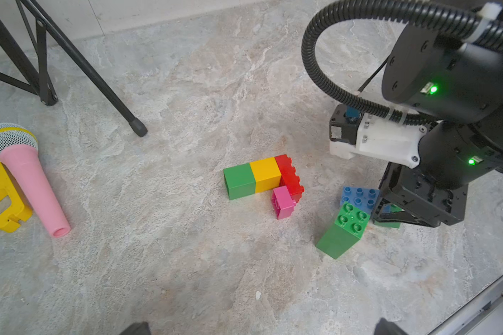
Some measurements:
Suppose the pink microphone and the yellow brick seen at <264, 168> swapped spots. In the image, which side of the pink microphone would the yellow brick seen at <264, 168> then be on: right or left?
left

If I poke the pink microphone on its right side, will it slide toward the centre of the photo?
no

